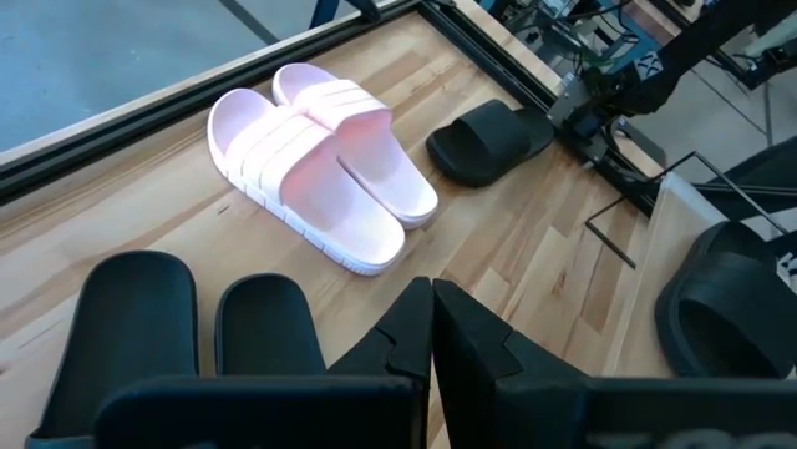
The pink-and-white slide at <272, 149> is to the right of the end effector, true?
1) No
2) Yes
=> 1
